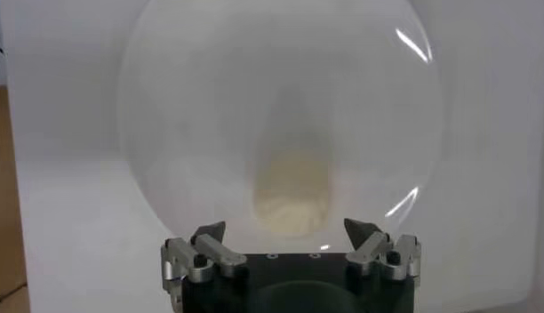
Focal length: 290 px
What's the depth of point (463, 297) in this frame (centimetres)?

37.1

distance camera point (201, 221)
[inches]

11.1

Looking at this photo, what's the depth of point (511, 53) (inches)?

13.8

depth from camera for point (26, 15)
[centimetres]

23.9

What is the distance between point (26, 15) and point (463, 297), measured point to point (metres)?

0.553

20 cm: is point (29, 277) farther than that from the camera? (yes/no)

Yes

